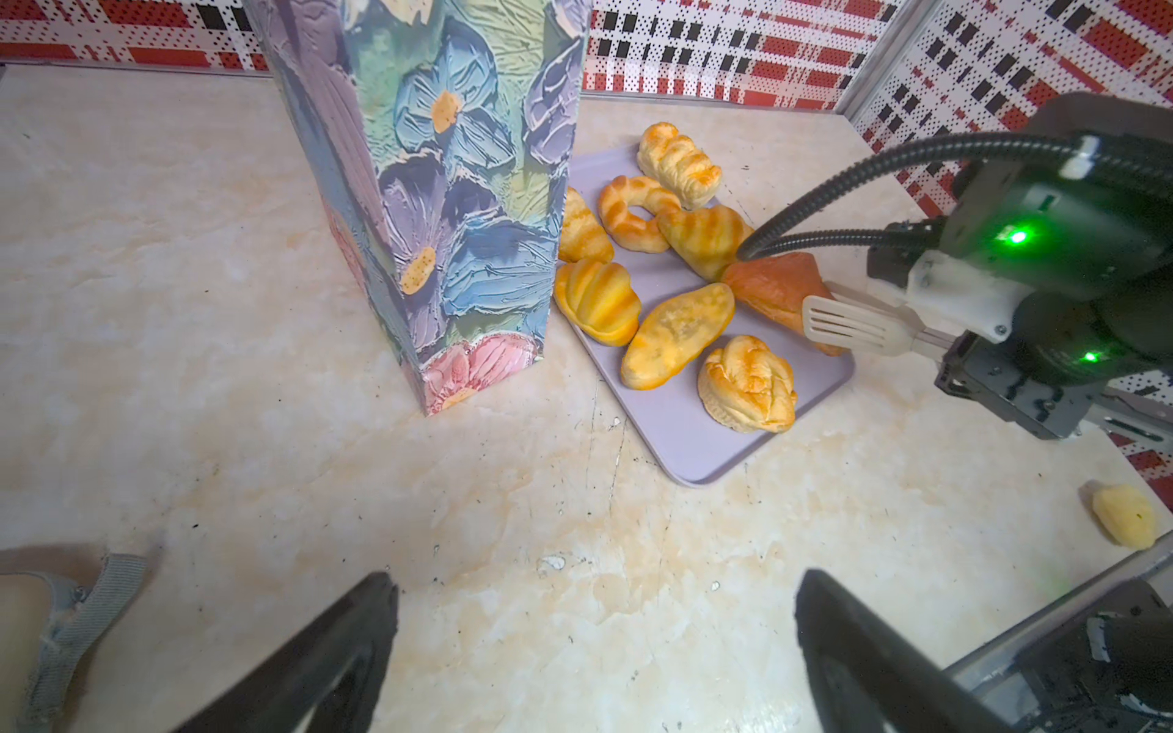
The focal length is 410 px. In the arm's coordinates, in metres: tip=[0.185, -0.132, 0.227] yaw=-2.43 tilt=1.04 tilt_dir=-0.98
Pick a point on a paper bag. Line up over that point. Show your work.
Paper bag: at (444, 190)
Going straight down, the gripper lands at: (524, 627)
Error right in the picture: about -0.063 m
Error up in the picture: about 0.155 m
Picture right, in the arm's axes = (cos(yaw), sin(yaw)) = (cos(-2.43), sin(-2.43)) = (-0.757, -0.653)
Picture up, in the arm's axes = (-sin(yaw), cos(yaw)) = (0.653, -0.757)
Move = error right * picture right + error up * picture up = -0.063 * (-0.757, -0.653) + 0.155 * (0.653, -0.757) = (0.149, -0.076) m
New position = tip + move = (0.185, -0.132) + (0.149, -0.076) = (0.334, -0.208) m
Distance to move = sqrt(0.149^2 + (-0.076)^2) = 0.167 m
Lined up before the move (within 0.02 m)? 0.167 >= 0.02, so no
